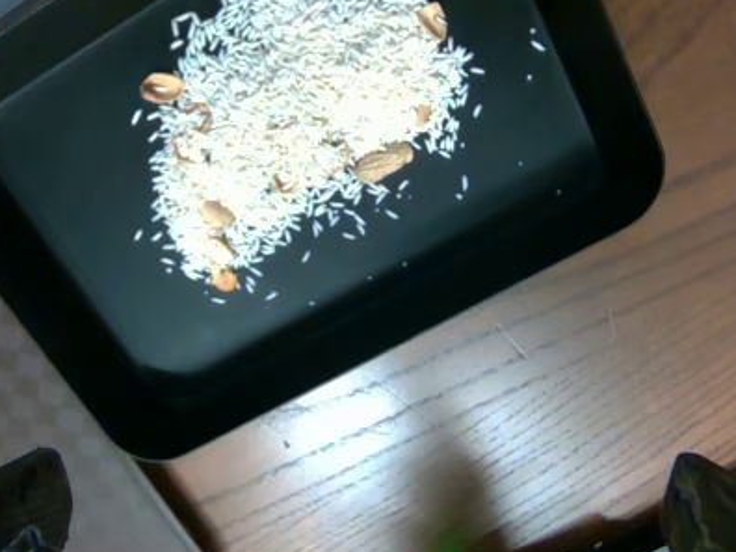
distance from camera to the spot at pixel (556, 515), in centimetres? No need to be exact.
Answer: 34 centimetres
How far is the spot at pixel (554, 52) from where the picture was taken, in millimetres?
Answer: 269 millimetres
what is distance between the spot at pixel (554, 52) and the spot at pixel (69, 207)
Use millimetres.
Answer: 234 millimetres
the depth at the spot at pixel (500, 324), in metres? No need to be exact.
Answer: 0.31 metres
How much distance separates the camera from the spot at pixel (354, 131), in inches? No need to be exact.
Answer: 11 inches
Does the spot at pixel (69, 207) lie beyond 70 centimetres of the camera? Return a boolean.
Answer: False
